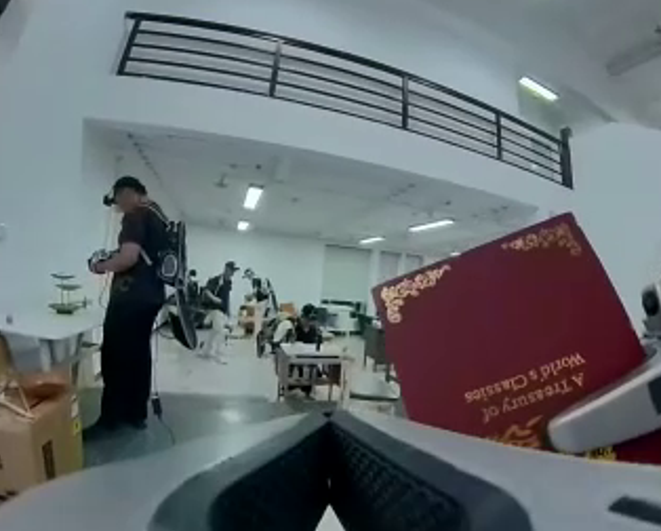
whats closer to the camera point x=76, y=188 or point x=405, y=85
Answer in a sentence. Point x=76, y=188 is nearer the lens.
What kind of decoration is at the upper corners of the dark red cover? The corners have ornate, scroll-like gold decoration.
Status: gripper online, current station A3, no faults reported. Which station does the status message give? Station A3
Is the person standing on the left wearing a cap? Yes, a dark cap.
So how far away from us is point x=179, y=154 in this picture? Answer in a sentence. It's roughly 3.79 metres from the lens.
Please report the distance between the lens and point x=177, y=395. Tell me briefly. Approximately 2.96 metres.
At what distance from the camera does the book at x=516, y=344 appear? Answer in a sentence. It's 0.21 metres away.
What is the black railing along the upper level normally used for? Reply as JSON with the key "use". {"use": "keeping people from falling off the upper level"}
